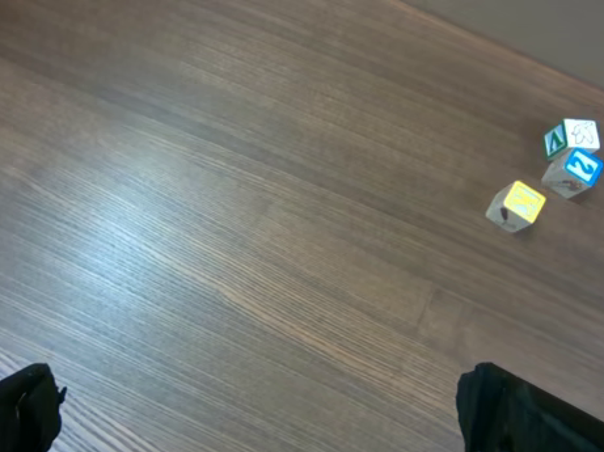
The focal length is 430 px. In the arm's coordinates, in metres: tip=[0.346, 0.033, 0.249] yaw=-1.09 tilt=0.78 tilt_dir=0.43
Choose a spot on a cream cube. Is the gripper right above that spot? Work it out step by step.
Cream cube: pixel (516, 205)
Where the gripper would land: (248, 380)
Gap right in the image ≈ 0.232 m
Gap up in the image ≈ 0.147 m
Image right, in the arm's axes = (cos(yaw), sin(yaw)) = (cos(-1.09), sin(-1.09)) = (0.462, -0.887)
Image up, in the arm's axes = (-sin(yaw), cos(yaw)) = (0.887, 0.462)
Move = gap right × image right + gap up × image up = 0.232 × (0.462, -0.887) + 0.147 × (0.887, 0.462) = (0.238, -0.138) m
Target = tip + move = (0.346, 0.033) + (0.238, -0.138) = (0.584, -0.105) m
Distance to move = √(0.238² + (-0.138)²) = 0.275 m
Lined up (within 0.02 m)? 0.275 ≥ 0.02, so no
